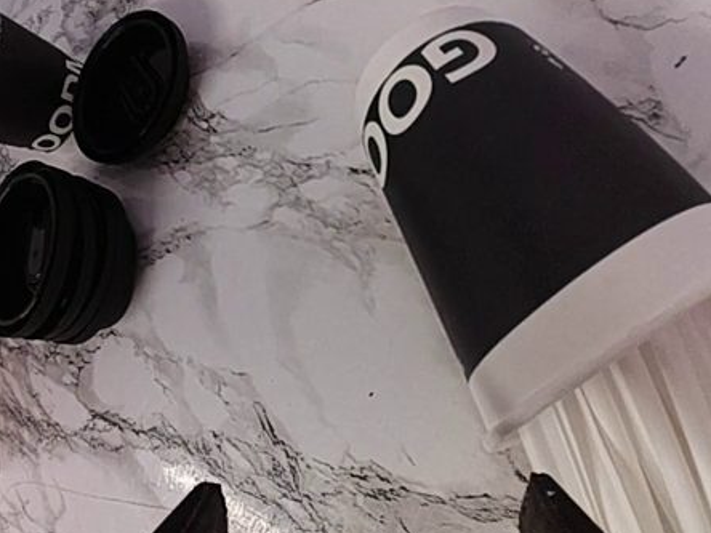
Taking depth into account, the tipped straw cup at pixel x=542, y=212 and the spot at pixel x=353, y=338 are 11.9 cm apart.
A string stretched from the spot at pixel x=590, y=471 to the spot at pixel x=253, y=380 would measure 14.9 cm.
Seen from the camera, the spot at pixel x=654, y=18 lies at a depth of 17.1 cm.
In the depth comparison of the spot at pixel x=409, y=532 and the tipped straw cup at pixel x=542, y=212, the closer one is the tipped straw cup at pixel x=542, y=212.
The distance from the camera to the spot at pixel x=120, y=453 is 27.3 cm.
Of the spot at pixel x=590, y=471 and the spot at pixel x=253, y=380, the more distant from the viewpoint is the spot at pixel x=253, y=380.
